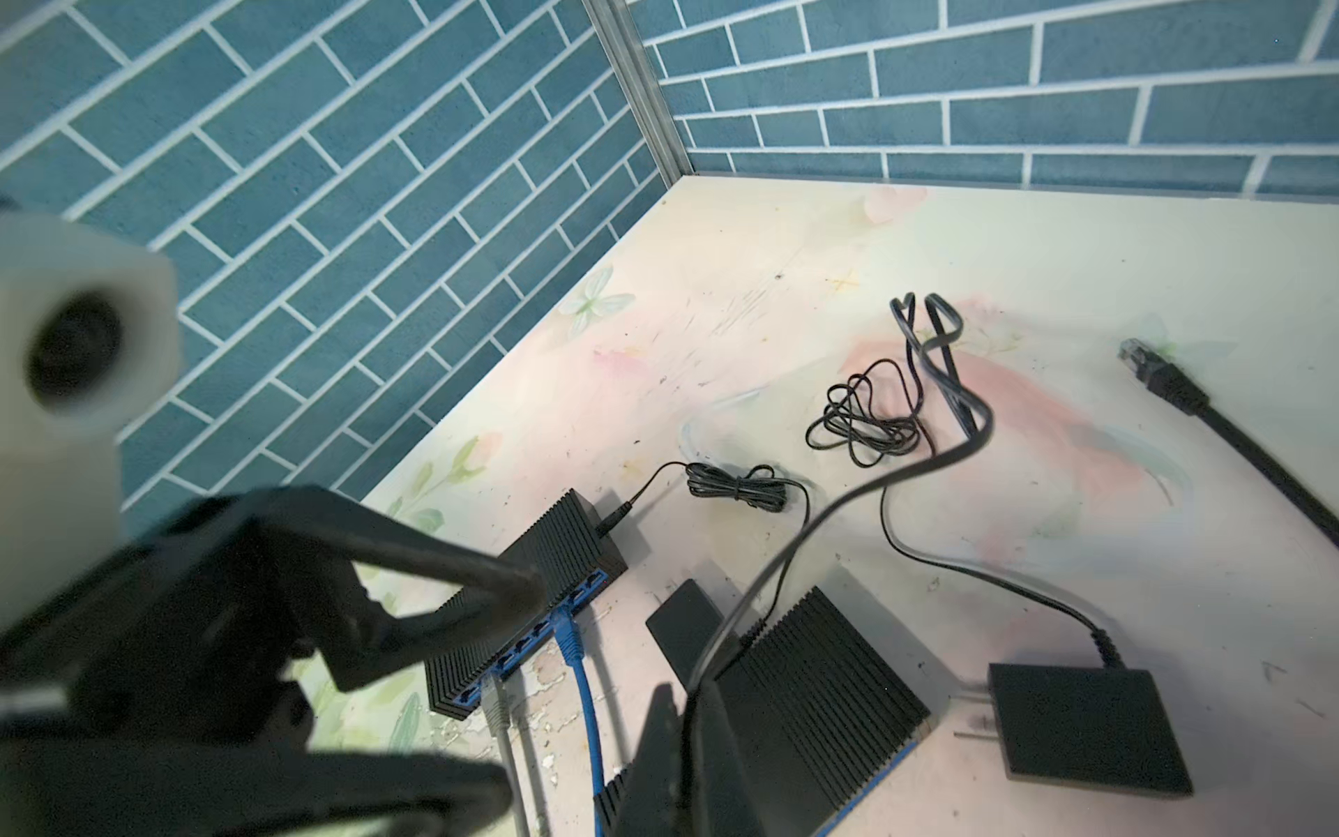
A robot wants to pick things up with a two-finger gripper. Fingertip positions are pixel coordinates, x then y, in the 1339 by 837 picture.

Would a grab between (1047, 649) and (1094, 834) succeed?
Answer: Yes

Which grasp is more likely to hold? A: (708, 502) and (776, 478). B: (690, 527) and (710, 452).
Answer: B

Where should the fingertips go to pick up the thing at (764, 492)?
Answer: [[721, 516], [741, 465]]

